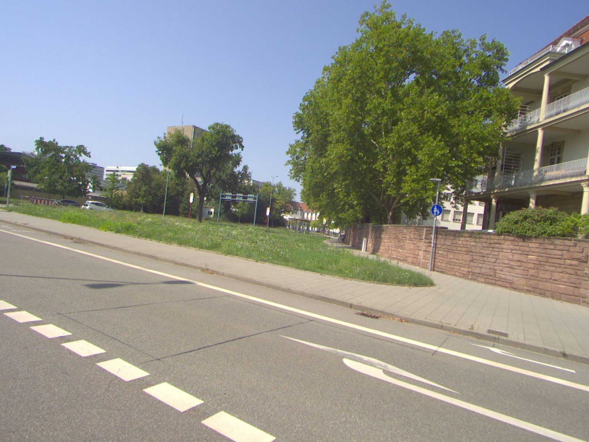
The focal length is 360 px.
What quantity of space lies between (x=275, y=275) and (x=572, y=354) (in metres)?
7.05

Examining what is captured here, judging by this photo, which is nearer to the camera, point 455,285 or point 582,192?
point 455,285

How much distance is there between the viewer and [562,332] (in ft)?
26.5

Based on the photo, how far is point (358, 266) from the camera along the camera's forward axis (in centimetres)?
1297

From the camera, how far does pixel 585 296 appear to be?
12.7 metres

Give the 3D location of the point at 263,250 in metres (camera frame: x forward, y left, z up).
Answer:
(16.43, 1.42, -1.28)

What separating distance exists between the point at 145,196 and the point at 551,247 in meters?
68.0

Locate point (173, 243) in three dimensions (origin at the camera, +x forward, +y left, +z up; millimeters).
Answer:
(15992, 5385, -978)

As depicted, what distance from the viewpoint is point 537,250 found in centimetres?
1423

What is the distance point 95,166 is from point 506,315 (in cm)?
7386

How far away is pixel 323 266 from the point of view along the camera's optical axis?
13.1 m

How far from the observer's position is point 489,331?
289 inches

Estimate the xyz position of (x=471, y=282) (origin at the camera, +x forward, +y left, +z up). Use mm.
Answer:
(16102, -7738, -2587)

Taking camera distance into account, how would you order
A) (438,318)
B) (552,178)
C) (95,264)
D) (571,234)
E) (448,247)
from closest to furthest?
1. (438,318)
2. (95,264)
3. (571,234)
4. (448,247)
5. (552,178)

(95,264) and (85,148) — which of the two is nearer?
(95,264)

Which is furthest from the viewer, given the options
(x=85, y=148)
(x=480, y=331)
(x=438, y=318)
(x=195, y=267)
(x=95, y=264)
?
(x=85, y=148)

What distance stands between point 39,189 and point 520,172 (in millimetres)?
70419

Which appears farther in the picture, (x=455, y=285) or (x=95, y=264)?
(x=455, y=285)

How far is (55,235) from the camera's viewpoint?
15.7 m

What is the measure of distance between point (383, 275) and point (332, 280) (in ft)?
6.57

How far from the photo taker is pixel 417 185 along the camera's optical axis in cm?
2222

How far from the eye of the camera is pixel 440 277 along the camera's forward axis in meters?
16.2

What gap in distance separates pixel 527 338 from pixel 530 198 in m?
28.3
